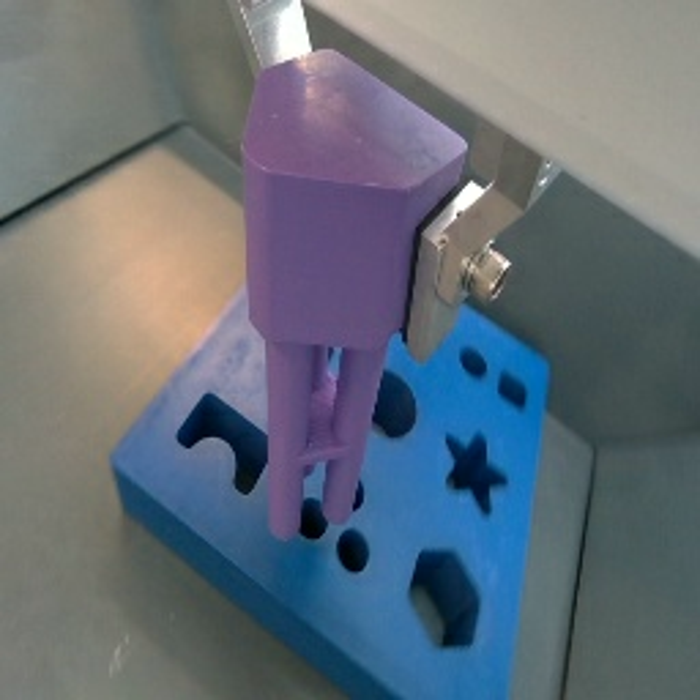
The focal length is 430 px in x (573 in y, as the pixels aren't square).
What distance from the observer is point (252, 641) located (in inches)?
9.75

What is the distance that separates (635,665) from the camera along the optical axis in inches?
10.27

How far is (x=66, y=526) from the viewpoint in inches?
9.95

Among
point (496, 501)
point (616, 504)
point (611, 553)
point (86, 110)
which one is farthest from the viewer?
point (86, 110)

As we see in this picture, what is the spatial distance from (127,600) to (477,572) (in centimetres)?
20.2

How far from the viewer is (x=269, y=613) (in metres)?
0.23

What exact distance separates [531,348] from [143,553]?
13.02 inches

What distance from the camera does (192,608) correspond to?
24.9cm

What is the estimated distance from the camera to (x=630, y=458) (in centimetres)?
35.7

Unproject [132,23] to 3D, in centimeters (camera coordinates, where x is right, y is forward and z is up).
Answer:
(-21.5, 43.3, 25.2)

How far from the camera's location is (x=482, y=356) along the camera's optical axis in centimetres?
33.6

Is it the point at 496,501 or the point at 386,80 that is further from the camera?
the point at 386,80

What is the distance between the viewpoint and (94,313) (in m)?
0.33

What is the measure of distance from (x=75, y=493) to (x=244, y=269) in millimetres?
193

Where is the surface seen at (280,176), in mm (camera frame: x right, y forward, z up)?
(-14, 97, 30)

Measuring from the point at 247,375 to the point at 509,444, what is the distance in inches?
7.26

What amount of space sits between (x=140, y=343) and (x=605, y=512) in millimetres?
379

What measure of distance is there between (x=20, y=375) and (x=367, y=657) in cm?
26.7

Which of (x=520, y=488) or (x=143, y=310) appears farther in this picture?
(x=143, y=310)

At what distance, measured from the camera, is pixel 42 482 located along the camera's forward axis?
0.26 metres

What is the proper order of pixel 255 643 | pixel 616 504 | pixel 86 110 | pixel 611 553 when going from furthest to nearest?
pixel 86 110
pixel 616 504
pixel 611 553
pixel 255 643

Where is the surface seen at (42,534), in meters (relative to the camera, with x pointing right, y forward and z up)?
(-0.176, 0.248, -0.081)

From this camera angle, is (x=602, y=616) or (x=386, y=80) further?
(x=386, y=80)
